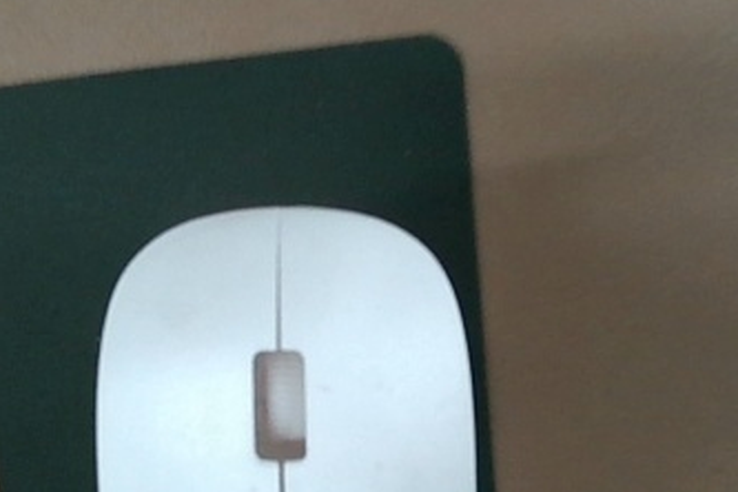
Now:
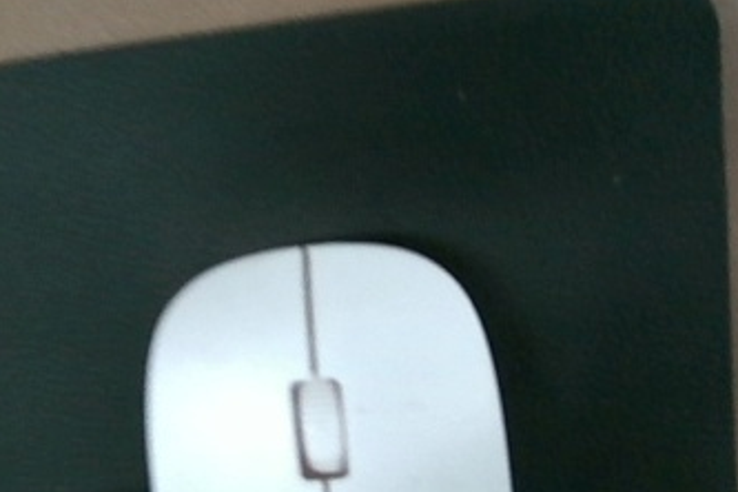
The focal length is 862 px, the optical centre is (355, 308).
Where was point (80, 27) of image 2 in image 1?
[102, 60]
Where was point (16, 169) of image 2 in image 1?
[63, 141]
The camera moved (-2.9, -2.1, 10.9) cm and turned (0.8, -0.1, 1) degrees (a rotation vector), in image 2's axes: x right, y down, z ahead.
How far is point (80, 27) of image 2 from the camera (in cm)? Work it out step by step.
In image 1: (102, 60)
Lens distortion: small
Corrected for the turn = (102, 60) rotated by (-0.8, 0.1, -1) degrees = (100, 78)
Parallax in y = 78 - 27 = 51 px
Pixels from centre = 78 - 308 = -230 px
Depth = (focal length · move down - pixels from centre · move ahead) / parallax = (862 · (-2.1) - (-230) · 10.9) / 51 = (-1810.2 - (-2507)) / 51 = 696.8 / 51 = 13.7 cm
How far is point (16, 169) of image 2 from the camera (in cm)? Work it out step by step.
In image 1: (63, 141)
Lens distortion: small
Corrected for the turn = (63, 141) rotated by (-0.8, 0.1, -1) degrees = (63, 159)
Parallax in x = 63 - 16 = 47 px
Pixels from centre = 63 - 355 = -292 px
Depth = (focal length · move right - pixels from centre · move ahead) / parallax = (862 · (-2.9) - (-292) · 10.9) / 47 = (-2499.8 - (-3182.8)) / 47 = 683 / 47 = 14.5 cm
